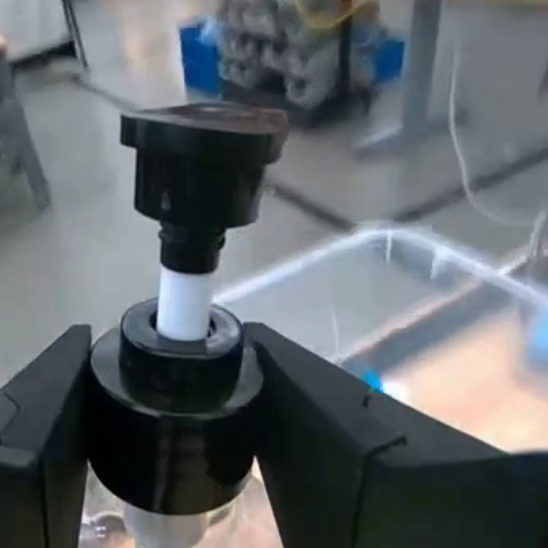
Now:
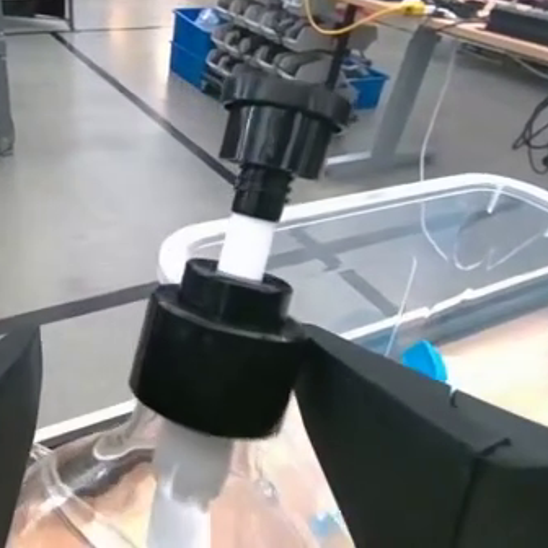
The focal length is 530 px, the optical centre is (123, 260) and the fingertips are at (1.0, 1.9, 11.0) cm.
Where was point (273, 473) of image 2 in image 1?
[235, 537]
